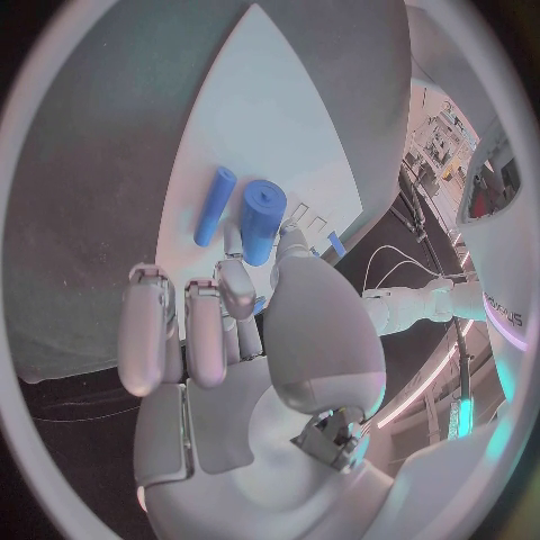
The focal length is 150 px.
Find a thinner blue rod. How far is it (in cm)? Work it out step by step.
Pixel: (214, 205)
Opposite edges: (198, 245), (229, 170)
Size in pixels = √((229 - 198)² + (245 - 170)²) = 81 px
Real size ≈ 5.0 cm
Depth = focal length · real size / size in pixels = 150 · 5.0 / 81 = 9.3 cm
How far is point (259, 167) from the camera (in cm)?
10.5
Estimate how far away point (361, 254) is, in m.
0.690
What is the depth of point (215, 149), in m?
0.078
